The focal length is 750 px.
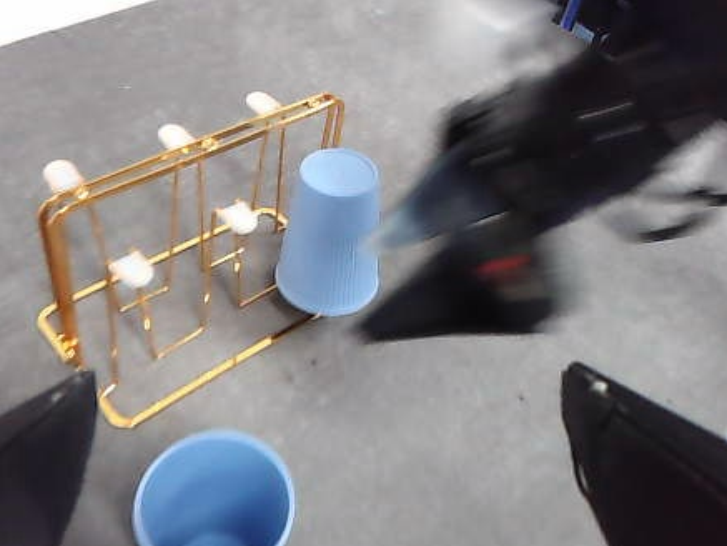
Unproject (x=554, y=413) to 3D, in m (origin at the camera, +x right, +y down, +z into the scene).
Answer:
(0.150, 0.110, 0.607)

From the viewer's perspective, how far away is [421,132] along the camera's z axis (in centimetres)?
82.5

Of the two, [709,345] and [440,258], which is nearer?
[440,258]

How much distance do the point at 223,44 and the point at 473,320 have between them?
664 millimetres

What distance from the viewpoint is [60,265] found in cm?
48.0

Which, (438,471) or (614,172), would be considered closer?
(614,172)

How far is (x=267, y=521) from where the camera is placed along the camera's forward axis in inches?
18.05

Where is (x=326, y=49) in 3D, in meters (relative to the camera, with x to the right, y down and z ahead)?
(-0.044, -0.272, 0.905)

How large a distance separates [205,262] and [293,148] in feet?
0.662

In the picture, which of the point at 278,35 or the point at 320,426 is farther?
the point at 278,35

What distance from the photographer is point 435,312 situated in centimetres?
32.8

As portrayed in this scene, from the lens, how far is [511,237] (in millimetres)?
313

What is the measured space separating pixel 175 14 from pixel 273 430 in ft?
1.901

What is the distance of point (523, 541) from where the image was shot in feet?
1.748

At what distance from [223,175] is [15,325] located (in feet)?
0.799

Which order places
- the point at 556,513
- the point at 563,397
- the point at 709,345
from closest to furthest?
the point at 563,397 < the point at 556,513 < the point at 709,345

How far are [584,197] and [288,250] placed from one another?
0.285m

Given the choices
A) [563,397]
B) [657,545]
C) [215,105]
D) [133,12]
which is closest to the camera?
[657,545]

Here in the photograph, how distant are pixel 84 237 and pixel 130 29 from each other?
33.7cm

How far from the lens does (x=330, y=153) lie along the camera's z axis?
53.8 centimetres

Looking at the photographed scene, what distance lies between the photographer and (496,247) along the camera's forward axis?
314 millimetres

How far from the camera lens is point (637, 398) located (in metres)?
0.119

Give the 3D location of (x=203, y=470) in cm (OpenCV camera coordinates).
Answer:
(-9.3, 11.5, 44.3)
